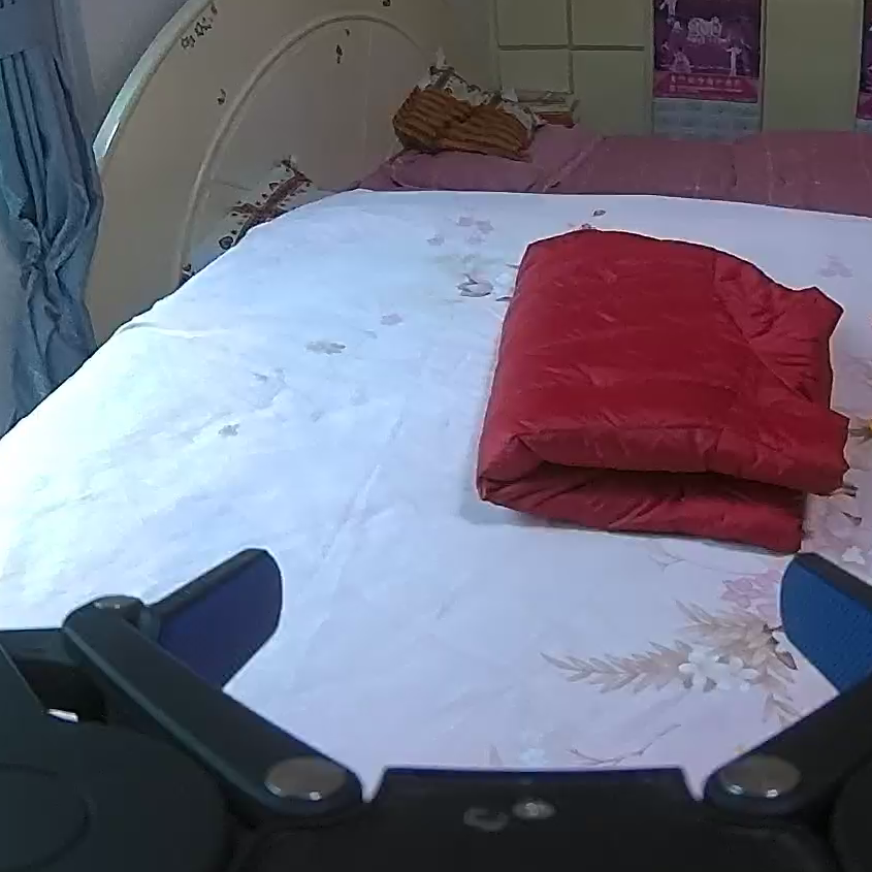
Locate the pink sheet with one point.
(812, 167)
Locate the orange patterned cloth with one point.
(464, 126)
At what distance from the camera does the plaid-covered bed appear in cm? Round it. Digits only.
no plaid-covered bed in this image
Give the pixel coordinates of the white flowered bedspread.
(243, 420)
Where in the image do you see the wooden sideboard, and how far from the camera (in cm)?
not found
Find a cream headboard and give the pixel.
(263, 90)
